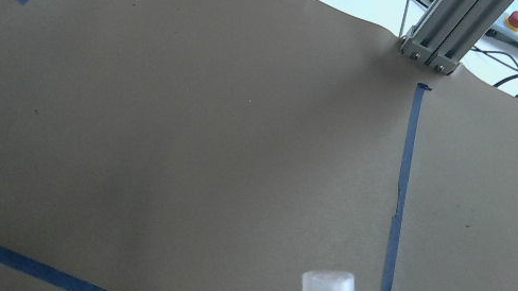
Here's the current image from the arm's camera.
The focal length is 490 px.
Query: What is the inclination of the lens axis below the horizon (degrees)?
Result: 54
